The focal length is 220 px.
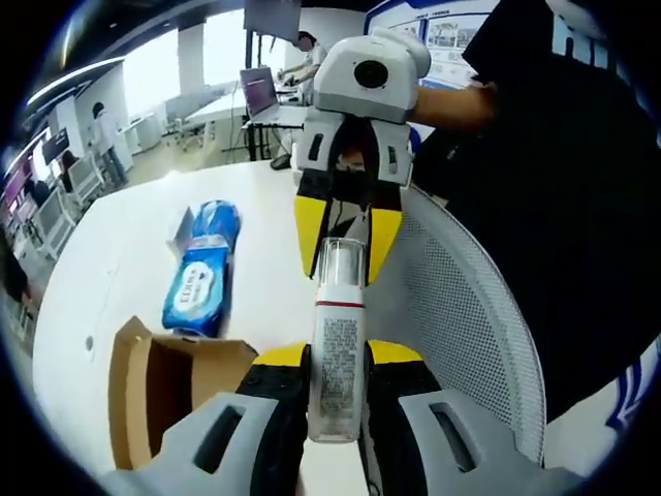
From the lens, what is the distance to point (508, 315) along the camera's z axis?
153 millimetres

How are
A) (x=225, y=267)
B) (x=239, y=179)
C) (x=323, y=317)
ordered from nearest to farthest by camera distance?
(x=323, y=317), (x=225, y=267), (x=239, y=179)

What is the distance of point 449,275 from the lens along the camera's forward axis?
0.739 feet

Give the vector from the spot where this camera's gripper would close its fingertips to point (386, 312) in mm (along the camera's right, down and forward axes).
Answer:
(71, 45, 172)

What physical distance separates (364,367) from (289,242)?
392 millimetres

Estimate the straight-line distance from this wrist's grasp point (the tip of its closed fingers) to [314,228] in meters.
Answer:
0.06

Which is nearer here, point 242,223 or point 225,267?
point 225,267

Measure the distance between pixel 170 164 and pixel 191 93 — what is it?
6.232 feet

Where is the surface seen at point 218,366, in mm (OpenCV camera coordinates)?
(-189, 190, 267)

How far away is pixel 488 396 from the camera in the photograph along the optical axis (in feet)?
0.45

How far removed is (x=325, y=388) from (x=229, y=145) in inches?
128.25

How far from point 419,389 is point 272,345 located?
30.3cm

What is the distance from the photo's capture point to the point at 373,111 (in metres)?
0.14

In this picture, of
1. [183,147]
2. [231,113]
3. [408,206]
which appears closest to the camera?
[408,206]

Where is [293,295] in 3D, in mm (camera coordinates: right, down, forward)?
(-80, 89, 379)

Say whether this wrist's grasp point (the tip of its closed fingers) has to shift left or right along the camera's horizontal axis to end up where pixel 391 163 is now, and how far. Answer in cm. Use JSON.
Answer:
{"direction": "right", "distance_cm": 4.1}

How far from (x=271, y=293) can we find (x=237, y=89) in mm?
4781

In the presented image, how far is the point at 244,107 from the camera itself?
64.25 inches

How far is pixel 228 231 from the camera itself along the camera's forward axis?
16.96 inches

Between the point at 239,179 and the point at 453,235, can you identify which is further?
the point at 239,179

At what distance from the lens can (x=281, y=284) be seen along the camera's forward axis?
0.39 m

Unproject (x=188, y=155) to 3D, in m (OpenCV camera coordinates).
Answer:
(-2.336, -1.400, 2.591)

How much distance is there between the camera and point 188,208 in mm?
434

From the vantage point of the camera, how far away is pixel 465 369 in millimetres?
177

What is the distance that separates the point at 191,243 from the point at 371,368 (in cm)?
44.5

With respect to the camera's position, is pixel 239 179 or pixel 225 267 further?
pixel 239 179

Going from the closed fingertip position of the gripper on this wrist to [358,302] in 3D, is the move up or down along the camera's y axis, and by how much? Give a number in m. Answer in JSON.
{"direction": "up", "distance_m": 0.021}
